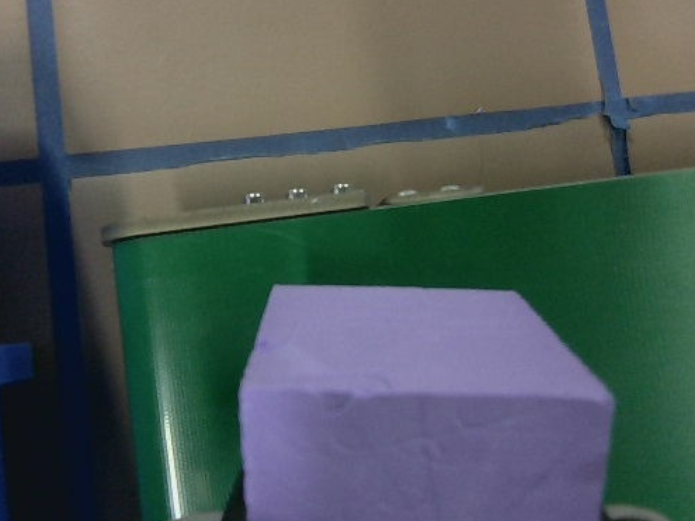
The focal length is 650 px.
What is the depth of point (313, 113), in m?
0.278
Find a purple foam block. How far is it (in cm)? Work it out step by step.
Pixel: (426, 430)
Edges: (243, 430), (610, 430)
Span in pixels = 610 - 243 = 367 px
Actual span ≈ 5.5 cm
Depth = focal length × actual span / span in pixels = 650 × 5.5 / 367 = 9.7 cm
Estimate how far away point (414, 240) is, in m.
0.203
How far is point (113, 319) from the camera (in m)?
0.255
